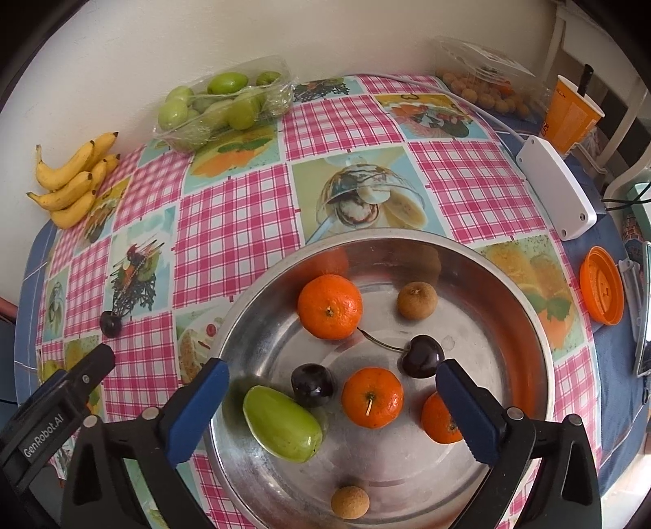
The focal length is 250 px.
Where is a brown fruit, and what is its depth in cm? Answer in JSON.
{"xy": [417, 298], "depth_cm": 15.2}
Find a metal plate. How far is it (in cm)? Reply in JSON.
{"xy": [417, 482], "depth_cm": 12.9}
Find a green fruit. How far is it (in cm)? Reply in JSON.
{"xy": [283, 428], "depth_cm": 12.3}
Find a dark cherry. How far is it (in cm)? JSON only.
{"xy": [313, 384], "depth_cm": 13.8}
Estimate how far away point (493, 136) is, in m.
0.221
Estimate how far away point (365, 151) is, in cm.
22.0
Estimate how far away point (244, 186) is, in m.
0.221
